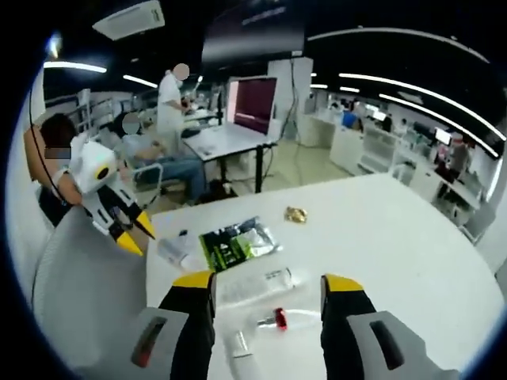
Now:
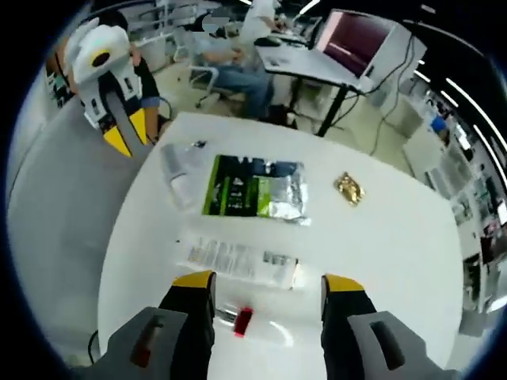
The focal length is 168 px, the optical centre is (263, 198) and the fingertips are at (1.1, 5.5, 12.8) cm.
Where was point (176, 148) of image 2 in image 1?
[169, 240]
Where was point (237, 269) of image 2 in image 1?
[255, 292]
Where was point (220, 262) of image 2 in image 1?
[242, 293]
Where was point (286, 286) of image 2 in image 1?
[290, 286]
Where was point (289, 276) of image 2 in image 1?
[288, 279]
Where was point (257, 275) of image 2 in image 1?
[269, 288]
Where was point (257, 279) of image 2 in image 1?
[271, 291]
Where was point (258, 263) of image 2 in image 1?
[265, 282]
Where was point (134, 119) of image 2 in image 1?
[142, 220]
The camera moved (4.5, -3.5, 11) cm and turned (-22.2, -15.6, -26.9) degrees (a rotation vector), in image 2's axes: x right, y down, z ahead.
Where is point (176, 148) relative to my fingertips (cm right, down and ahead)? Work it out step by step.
Same point in image 1: (169, 240)
Lens distortion: too large to triangulate
Estimated depth ≈ 24.6 cm
Right of the camera ≈ -14.8 cm
Down from the camera ≈ -8.4 cm
From the fingertips = (right, down, depth) − fingertips = (-14.8, -8.4, 24.6) − (1.1, 5.5, 12.8) = (-15.9, -13.9, 11.8) cm
Would closing now pinch that exact spot? no
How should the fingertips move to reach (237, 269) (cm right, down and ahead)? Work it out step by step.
Same point in image 1: (255, 292)
Lens distortion: too large to triangulate
Estimated depth ≈ 18.0 cm
Right of the camera ≈ -3.1 cm
Down from the camera ≈ 8.2 cm
From the fingertips = (right, down, depth) − fingertips = (-3.1, 8.2, 18.0) − (1.1, 5.5, 12.8) = (-4.2, 2.7, 5.2) cm
Would closing now pinch that exact spot? no
